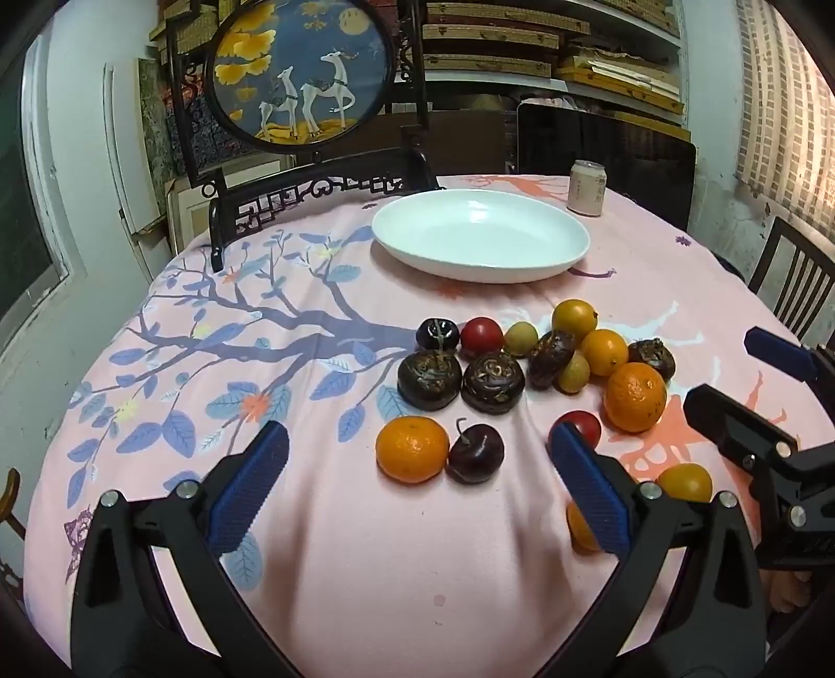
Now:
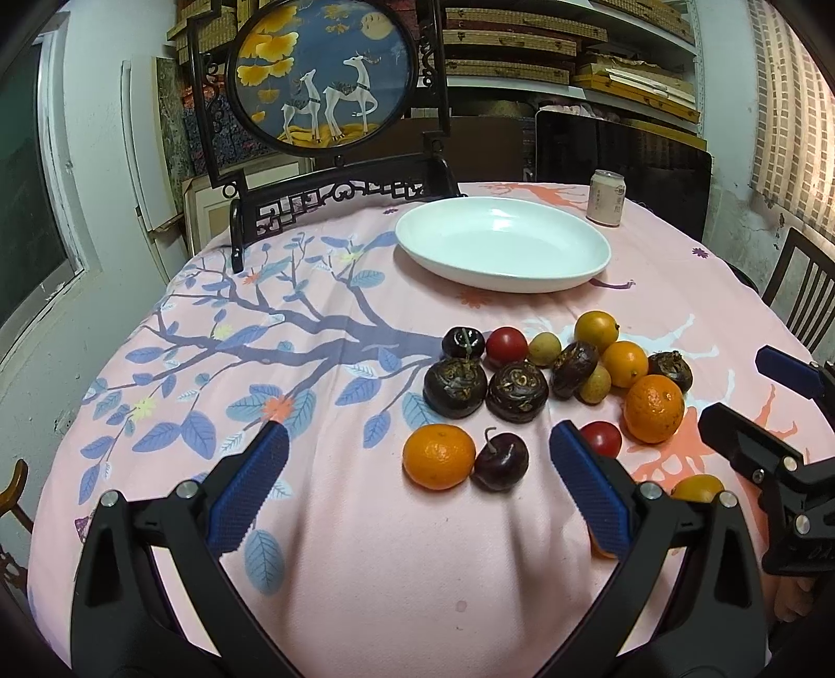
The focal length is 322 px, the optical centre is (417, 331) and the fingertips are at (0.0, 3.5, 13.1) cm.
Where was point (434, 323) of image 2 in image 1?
[409, 315]
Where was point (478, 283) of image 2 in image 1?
[454, 274]
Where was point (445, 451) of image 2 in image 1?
[417, 443]
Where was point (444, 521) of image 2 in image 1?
[419, 514]
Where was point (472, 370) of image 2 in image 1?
[446, 361]
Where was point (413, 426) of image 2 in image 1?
[387, 419]
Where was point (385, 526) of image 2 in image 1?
[360, 520]
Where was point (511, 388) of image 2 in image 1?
[486, 378]
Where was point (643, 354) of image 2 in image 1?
[623, 343]
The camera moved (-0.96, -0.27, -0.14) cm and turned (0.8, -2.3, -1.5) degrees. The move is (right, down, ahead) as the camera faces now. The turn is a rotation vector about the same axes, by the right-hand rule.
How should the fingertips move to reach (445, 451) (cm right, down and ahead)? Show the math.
Match in image 1: (417, 443)
Lens distortion: too large to triangulate
Depth by eye ~ 15.4 cm
Right of the camera ~ 1.4 cm
Down from the camera ~ 6.1 cm
Offset = (right, down, depth) - fingertips = (1.4, 6.1, 15.4) - (0.0, 3.5, 13.1) = (1.4, 2.6, 2.3) cm
If I closed now, would that point be between the fingertips? no
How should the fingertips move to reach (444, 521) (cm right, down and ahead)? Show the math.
Match in image 1: (419, 514)
Lens distortion: too large to triangulate
Depth by eye ~ 14.5 cm
Right of the camera ~ 1.4 cm
Down from the camera ~ 9.9 cm
Offset = (right, down, depth) - fingertips = (1.4, 9.9, 14.5) - (0.0, 3.5, 13.1) = (1.4, 6.4, 1.4) cm
If I closed now, would that point be between the fingertips? no
